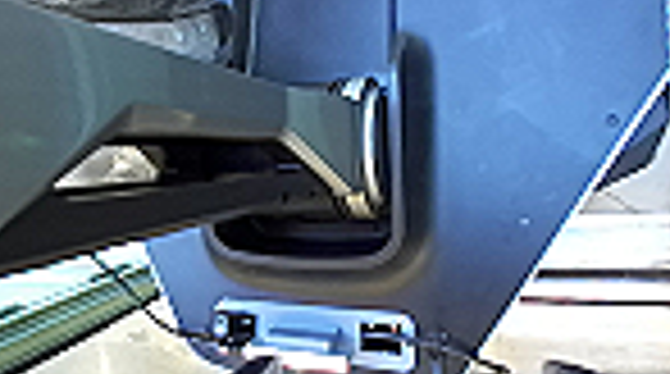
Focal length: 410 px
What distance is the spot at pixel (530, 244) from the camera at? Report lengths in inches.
Maybe 13.6in.
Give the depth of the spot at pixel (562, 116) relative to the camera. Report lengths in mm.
Around 337mm.
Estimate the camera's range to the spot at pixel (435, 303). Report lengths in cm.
About 37.0cm from the camera.
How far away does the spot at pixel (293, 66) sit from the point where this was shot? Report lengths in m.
Roughly 0.462m from the viewpoint.
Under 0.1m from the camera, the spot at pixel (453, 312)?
No
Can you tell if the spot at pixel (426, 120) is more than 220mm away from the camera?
Yes
